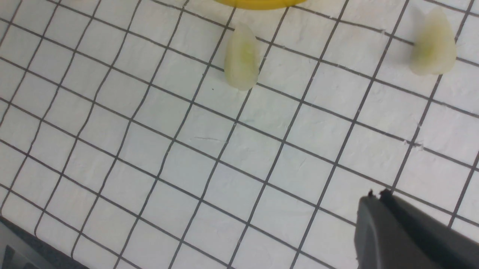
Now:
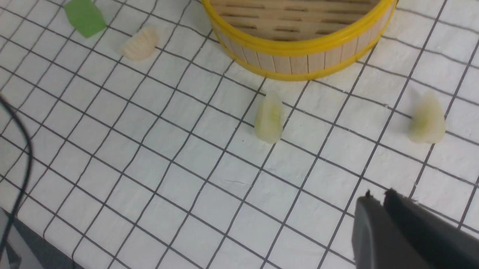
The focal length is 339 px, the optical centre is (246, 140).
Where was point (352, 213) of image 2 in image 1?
[345, 166]
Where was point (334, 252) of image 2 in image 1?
[325, 210]
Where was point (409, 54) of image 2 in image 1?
out of view
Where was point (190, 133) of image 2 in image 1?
[149, 84]
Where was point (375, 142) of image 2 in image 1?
[371, 78]
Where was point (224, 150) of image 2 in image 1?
[192, 102]
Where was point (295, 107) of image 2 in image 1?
[273, 43]
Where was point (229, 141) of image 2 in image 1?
[196, 91]
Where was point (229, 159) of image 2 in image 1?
[198, 112]
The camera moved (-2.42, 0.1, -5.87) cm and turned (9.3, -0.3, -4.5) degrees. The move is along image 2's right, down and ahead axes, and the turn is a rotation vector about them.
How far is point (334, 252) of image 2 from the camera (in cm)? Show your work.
Match in image 1: (325, 210)
Lens distortion: small
Corrected for the turn = (325, 210) rotated by (-9.3, 0.3, 4.5) degrees = (323, 277)
Parallax in y = 277 − 252 = 25 px
Pixels from centre = 277 − 140 = 137 px
Depth = (focal length × move down − pixels from centre × move ahead) / parallax = (339 × 0.1 − 137 × (-5.87)) / 25 = (33.9 − (-804.19)) / 25 = 838.09 / 25 = 33.5 cm
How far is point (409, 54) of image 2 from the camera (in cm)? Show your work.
Match in image 1: out of view, so can't triangulate
Depth by eye ≈ 37.6 cm
